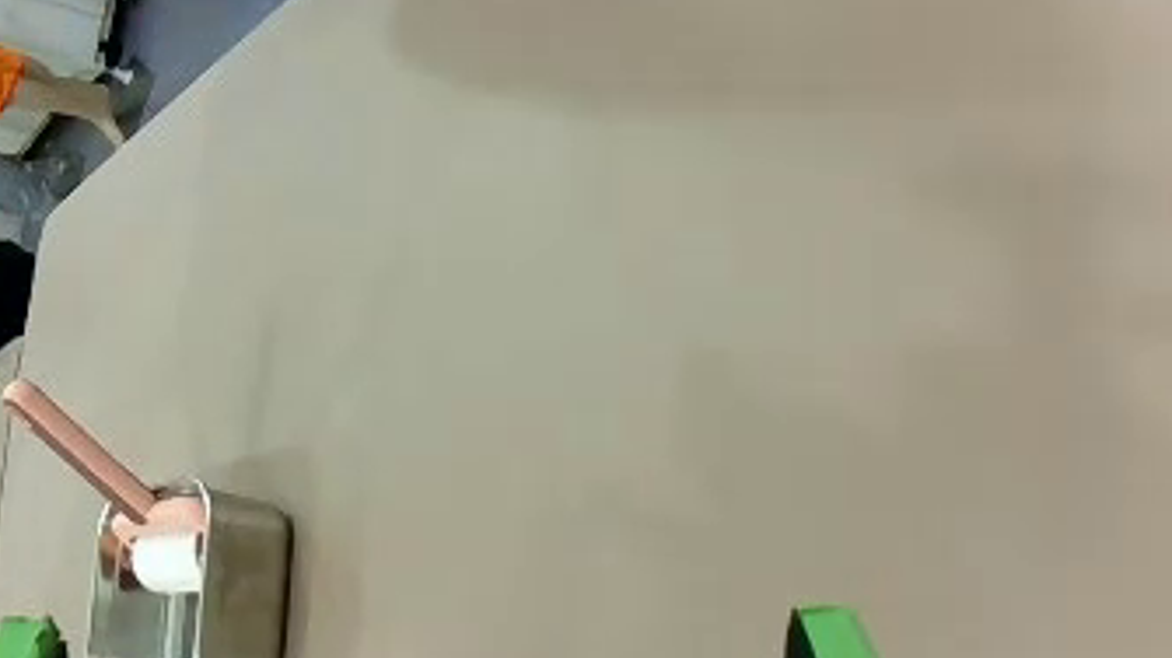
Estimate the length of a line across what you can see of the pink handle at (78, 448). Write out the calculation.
Actual size ≈ 10.6 cm
Opposite edges: (9, 385), (146, 510)
Size in pixels = √((146 - 9)² + (510 - 385)²) = 185 px
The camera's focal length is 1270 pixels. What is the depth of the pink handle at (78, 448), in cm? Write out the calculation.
Depth = focal length × actual size / size in pixels = 1270 × 10.6 / 185 = 72.8 cm
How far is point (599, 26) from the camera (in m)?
0.554
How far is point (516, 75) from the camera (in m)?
0.603
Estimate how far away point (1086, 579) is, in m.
0.310
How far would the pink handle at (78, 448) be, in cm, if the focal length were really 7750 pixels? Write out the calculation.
Depth = focal length × actual size / size in pixels = 7750 × 10.6 / 185 = 444.1 cm
